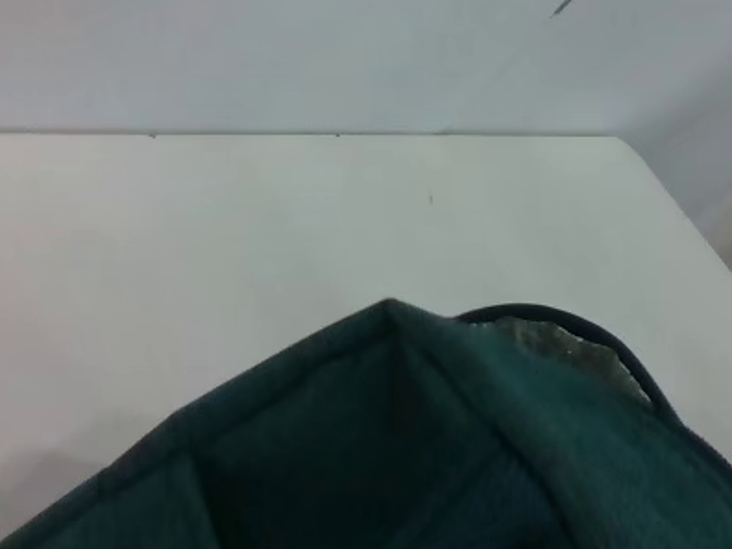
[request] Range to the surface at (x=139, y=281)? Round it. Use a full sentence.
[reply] Looking through the camera, the surface at (x=139, y=281) is about 44 cm away.
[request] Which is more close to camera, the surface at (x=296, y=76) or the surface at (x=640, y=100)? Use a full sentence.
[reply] Looking at the surface at (x=296, y=76) and the surface at (x=640, y=100), the camera sits closer to the surface at (x=296, y=76).
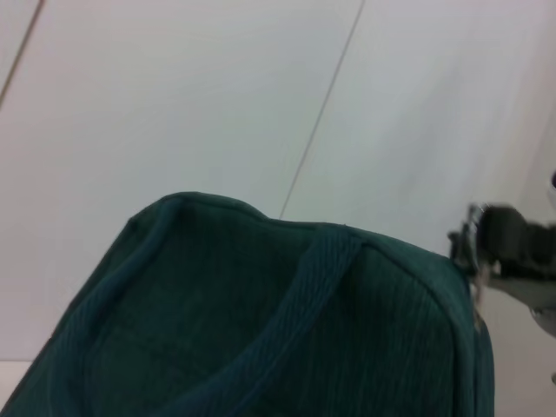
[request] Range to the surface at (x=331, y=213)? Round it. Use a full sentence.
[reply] Looking through the camera, the surface at (x=331, y=213) is about 76 cm away.
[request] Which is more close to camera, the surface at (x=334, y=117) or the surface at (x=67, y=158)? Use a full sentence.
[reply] Looking at the surface at (x=334, y=117) and the surface at (x=67, y=158), the camera sits closer to the surface at (x=67, y=158).
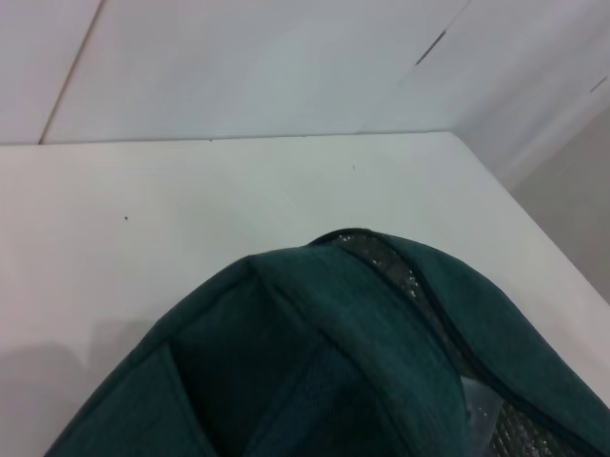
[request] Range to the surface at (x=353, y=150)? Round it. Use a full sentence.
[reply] Looking through the camera, the surface at (x=353, y=150) is about 66 cm away.
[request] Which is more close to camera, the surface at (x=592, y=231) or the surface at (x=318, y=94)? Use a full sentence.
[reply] Looking at the surface at (x=592, y=231) and the surface at (x=318, y=94), the camera sits closer to the surface at (x=318, y=94).
